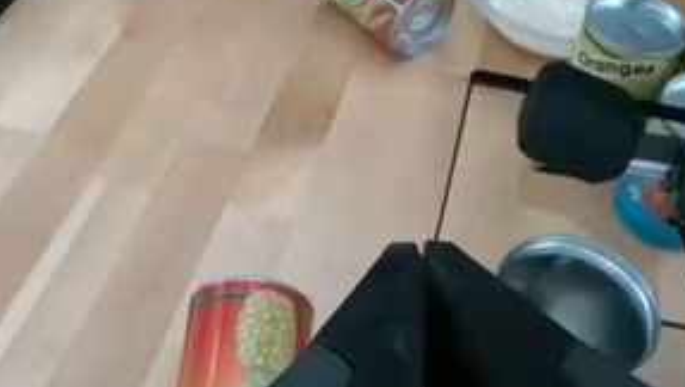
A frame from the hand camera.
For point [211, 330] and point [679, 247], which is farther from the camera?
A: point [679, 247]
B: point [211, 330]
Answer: A
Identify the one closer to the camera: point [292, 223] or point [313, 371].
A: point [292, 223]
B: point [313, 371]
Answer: B
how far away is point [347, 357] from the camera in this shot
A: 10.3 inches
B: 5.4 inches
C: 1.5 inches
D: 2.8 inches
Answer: D
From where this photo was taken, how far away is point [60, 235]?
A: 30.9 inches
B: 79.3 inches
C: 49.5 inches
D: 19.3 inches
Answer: D
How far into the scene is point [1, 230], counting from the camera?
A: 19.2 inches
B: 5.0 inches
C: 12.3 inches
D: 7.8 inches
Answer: A
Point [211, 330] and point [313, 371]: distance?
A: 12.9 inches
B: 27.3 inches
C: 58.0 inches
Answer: A
